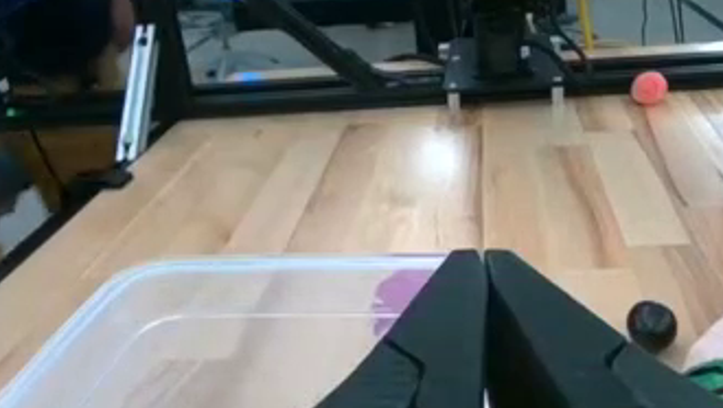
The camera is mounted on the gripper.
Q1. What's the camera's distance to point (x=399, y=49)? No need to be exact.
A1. 1.12 metres

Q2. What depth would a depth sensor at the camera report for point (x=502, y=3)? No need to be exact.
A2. 0.70 metres

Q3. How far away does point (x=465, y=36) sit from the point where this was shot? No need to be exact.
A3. 0.80 metres

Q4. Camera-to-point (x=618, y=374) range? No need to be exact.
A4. 0.07 metres

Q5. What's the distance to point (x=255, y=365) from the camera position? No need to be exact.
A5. 0.40 metres

